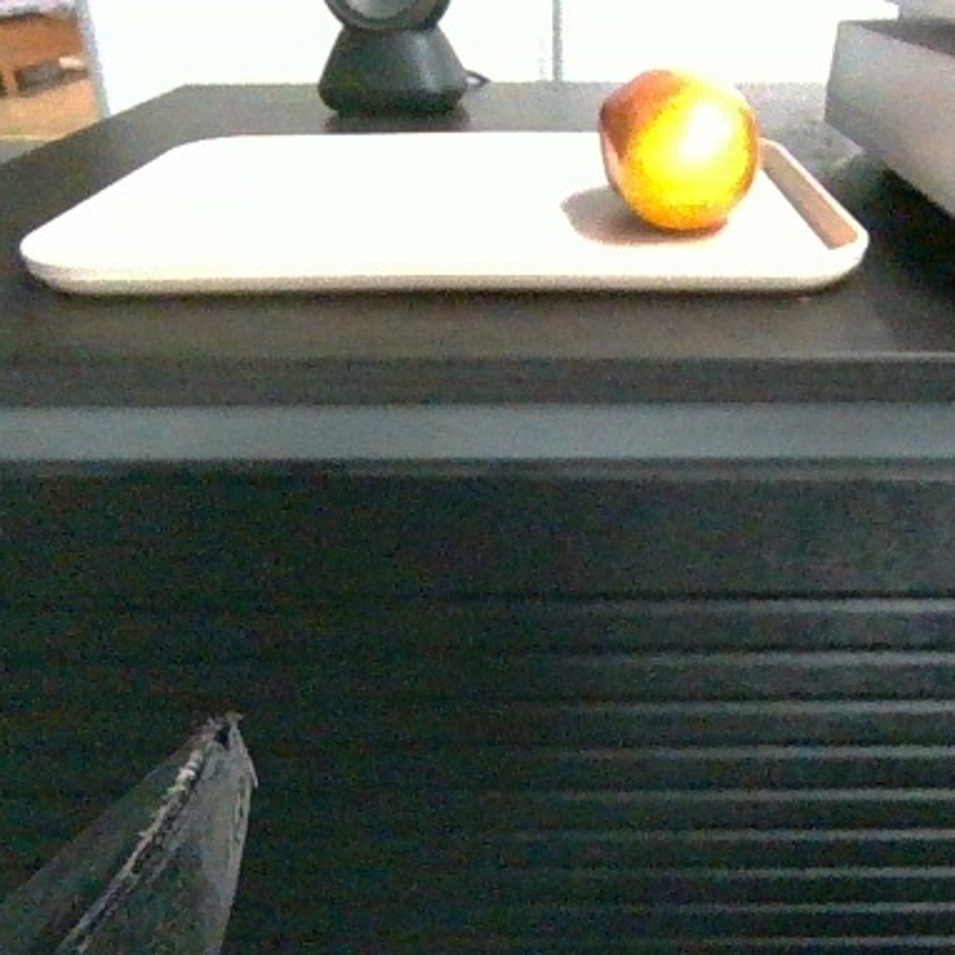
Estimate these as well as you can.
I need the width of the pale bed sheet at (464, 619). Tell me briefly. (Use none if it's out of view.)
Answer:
none
